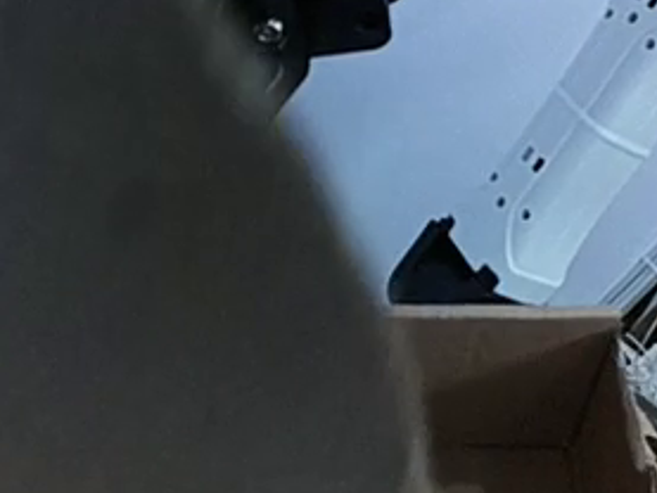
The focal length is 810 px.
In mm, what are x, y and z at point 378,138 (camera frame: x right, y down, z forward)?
(41, -88, 662)

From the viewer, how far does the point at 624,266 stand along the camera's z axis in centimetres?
71.8

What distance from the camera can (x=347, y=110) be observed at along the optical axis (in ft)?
2.12

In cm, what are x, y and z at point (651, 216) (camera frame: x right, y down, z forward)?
(29.3, -2.2, 69.8)

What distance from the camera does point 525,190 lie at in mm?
417

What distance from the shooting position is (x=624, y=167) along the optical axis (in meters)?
0.40

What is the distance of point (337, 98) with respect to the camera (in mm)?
640

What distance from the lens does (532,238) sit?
41.9 cm

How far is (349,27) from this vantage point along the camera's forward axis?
19.6 cm

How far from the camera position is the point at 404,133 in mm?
663

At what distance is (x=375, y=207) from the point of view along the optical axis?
69.3cm

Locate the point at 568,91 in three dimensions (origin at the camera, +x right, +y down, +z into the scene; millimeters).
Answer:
(125, -78, 401)
